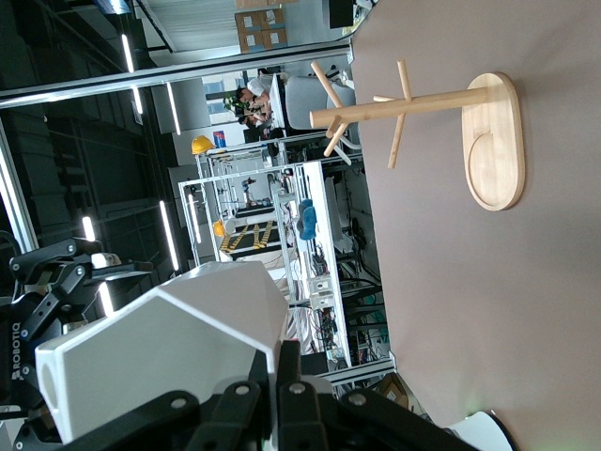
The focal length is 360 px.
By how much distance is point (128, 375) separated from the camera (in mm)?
164

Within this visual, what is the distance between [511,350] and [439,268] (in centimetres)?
25.6

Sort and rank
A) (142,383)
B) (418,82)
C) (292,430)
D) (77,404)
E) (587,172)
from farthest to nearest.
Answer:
1. (418,82)
2. (587,172)
3. (142,383)
4. (77,404)
5. (292,430)

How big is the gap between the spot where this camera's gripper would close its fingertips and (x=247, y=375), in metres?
0.060

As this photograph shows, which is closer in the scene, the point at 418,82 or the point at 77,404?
the point at 77,404

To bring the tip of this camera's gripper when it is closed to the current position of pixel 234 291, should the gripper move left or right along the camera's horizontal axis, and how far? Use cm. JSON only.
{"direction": "left", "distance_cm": 2.0}

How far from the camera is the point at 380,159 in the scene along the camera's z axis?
3.682 ft

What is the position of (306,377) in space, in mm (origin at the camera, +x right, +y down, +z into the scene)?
(1, 58, 139)

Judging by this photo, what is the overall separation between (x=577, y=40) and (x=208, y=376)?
514mm

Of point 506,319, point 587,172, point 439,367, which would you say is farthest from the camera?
point 439,367

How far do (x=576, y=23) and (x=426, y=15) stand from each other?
0.365m

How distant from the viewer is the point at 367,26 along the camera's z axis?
40.92 inches

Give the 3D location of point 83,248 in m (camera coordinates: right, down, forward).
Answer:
(-0.170, 0.017, 0.279)

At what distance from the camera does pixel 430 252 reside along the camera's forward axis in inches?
34.85

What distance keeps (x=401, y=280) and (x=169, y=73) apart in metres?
0.964

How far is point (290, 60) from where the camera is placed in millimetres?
1154

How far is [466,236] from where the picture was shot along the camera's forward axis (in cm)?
71.3

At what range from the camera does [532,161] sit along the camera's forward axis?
0.508 meters

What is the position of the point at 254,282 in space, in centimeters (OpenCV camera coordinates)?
(-2.4, 2.8, 18.2)

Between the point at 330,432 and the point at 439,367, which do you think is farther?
the point at 439,367

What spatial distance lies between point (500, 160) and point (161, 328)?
55.6 centimetres

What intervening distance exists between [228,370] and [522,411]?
0.643m

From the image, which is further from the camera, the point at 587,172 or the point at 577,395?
the point at 577,395

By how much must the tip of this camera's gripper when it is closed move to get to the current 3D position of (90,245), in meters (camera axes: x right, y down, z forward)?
(-0.157, -0.045, 0.122)

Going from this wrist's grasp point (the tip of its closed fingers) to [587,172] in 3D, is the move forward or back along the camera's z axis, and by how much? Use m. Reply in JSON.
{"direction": "forward", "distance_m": 0.262}

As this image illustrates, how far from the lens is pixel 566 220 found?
0.466 m

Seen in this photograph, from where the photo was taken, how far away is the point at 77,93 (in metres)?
1.110
